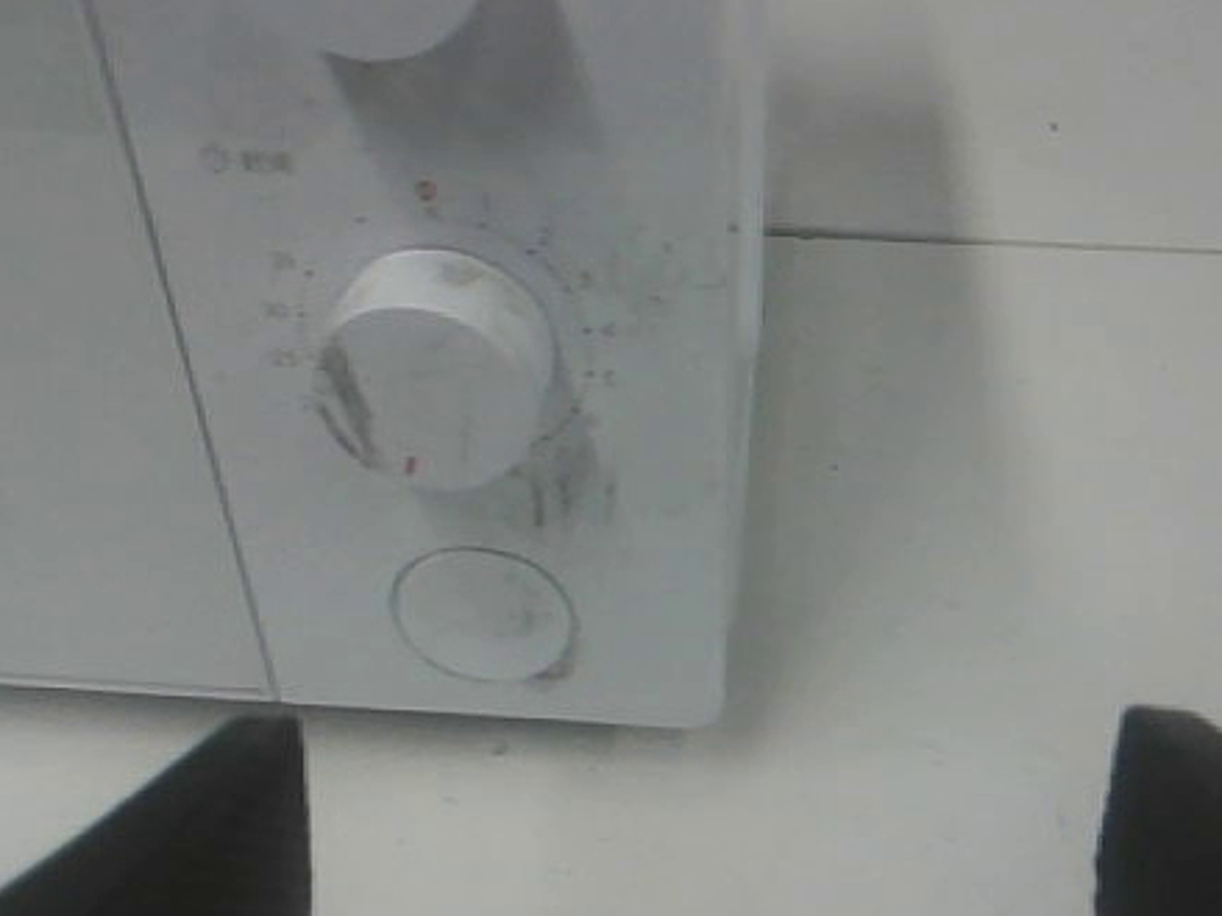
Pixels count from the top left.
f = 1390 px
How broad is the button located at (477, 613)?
3.5 centimetres.

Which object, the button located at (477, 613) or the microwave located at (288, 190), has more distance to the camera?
The button.

